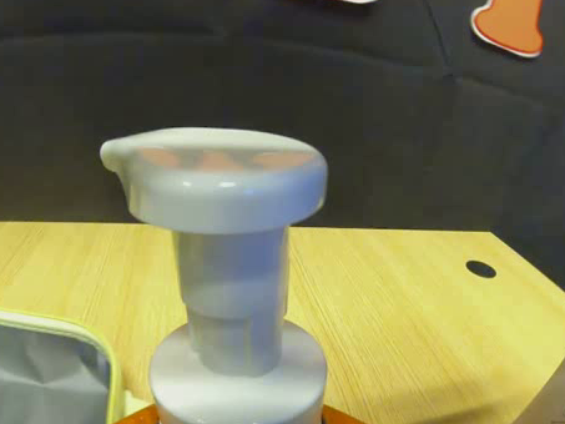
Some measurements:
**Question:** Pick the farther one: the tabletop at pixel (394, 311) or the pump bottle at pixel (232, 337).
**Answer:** the tabletop

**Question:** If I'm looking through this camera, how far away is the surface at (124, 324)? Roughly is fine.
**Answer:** 0.40 m

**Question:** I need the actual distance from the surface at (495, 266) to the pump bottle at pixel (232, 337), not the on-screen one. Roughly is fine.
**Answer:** 0.69 m

